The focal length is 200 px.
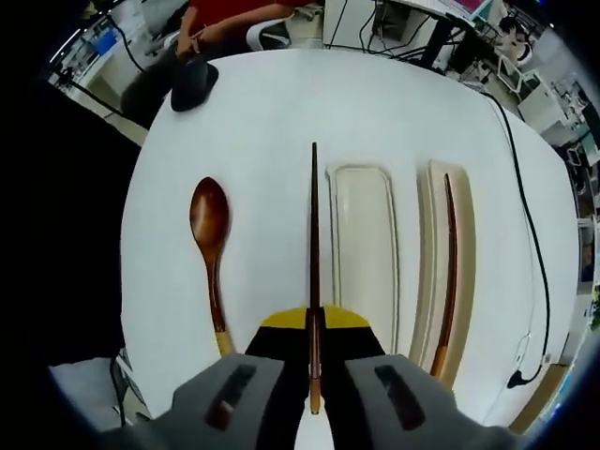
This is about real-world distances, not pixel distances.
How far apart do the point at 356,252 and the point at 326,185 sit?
6.2cm

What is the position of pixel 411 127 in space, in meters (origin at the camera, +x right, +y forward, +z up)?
(0.112, 0.185, 0.101)

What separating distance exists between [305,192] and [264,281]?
8.1 centimetres

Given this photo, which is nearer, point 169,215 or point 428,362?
point 428,362

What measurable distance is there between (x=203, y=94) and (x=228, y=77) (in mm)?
51

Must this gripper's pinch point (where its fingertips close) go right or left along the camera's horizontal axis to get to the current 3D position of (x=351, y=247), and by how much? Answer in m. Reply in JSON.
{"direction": "right", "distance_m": 0.021}

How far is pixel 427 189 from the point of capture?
155 millimetres

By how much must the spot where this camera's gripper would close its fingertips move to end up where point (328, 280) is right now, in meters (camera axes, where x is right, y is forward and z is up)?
(0.003, 0.024, 0.006)

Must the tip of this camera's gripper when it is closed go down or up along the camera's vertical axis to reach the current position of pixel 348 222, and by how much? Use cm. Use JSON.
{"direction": "up", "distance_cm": 5.2}

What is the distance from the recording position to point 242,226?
0.161 meters

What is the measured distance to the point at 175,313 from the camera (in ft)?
0.464

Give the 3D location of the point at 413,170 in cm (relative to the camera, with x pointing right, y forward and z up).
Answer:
(10.1, 17.3, 4.8)

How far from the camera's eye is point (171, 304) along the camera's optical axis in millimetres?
143

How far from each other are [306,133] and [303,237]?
100 mm

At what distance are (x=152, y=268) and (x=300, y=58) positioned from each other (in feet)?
1.045

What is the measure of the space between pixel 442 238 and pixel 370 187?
0.079 meters

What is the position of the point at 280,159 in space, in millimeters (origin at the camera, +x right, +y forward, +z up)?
(-27, 174, 54)

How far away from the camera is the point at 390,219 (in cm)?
16.1

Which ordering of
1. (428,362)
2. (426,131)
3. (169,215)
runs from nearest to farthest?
(428,362) < (169,215) < (426,131)

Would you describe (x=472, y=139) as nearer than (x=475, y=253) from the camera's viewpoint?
No

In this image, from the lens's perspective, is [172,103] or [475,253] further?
[172,103]

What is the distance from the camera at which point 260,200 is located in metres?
0.166

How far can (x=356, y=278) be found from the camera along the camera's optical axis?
0.151 metres

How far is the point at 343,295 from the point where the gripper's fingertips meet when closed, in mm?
26

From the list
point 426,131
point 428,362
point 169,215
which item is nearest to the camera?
point 428,362

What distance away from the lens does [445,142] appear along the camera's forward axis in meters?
0.183

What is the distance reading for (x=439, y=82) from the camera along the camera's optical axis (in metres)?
0.211
